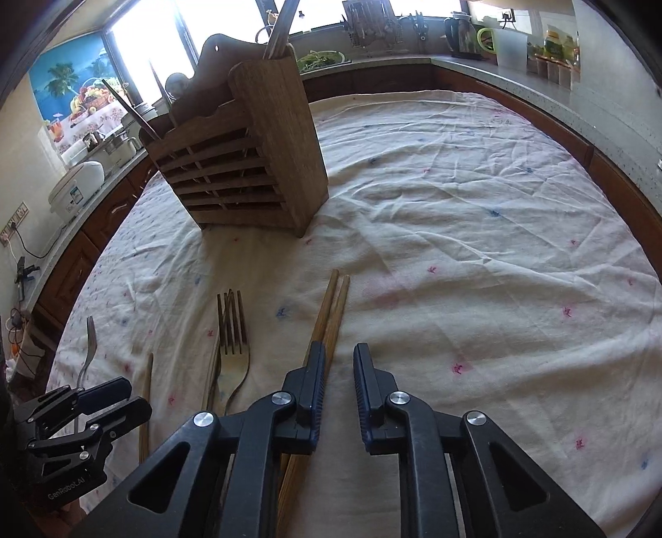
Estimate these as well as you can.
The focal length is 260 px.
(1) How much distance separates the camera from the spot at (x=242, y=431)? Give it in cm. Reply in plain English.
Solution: The depth of the spot at (x=242, y=431) is 6.2 cm.
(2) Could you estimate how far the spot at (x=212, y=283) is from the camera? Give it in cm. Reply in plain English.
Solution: The spot at (x=212, y=283) is at a depth of 19.0 cm.
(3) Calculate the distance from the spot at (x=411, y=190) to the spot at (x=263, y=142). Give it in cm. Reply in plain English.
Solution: In the real scene, the spot at (x=411, y=190) and the spot at (x=263, y=142) are separated by 12.7 cm, point to point.
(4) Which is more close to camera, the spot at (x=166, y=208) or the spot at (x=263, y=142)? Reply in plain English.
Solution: Between the spot at (x=166, y=208) and the spot at (x=263, y=142), the one more in the foreground is the spot at (x=263, y=142).
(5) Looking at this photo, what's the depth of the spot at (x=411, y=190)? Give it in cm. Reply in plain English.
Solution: From where the picture was taken, the spot at (x=411, y=190) is about 20.0 cm away.
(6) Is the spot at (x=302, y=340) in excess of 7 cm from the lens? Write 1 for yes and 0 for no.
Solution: 1
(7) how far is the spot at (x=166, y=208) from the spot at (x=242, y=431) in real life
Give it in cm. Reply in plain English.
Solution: The vector from the spot at (x=242, y=431) to the spot at (x=166, y=208) has a length of 39.7 cm.
